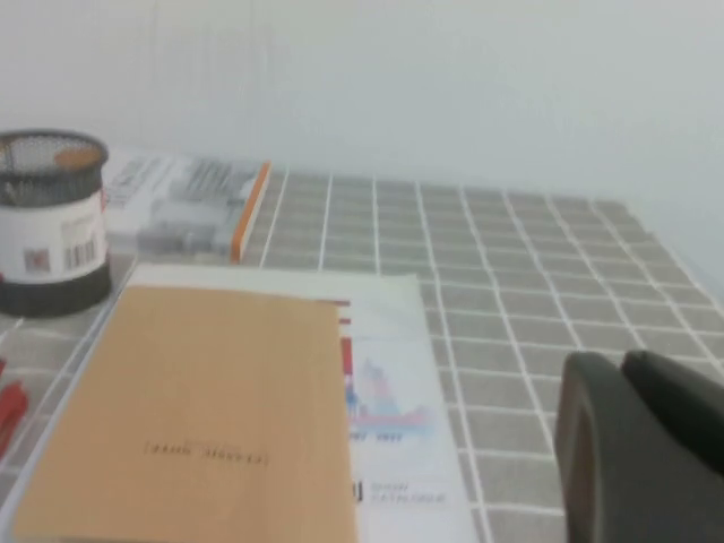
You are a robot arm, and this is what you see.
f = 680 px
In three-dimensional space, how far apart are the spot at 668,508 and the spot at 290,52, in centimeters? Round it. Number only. 68
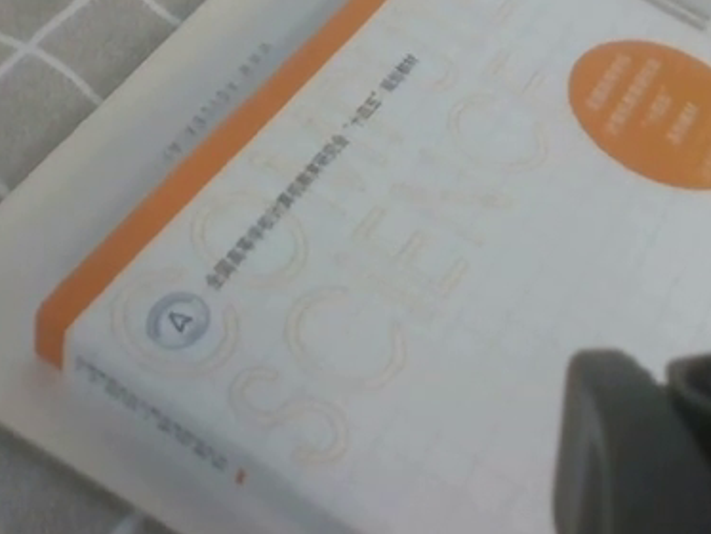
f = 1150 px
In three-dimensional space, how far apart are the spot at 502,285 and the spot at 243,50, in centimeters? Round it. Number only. 10
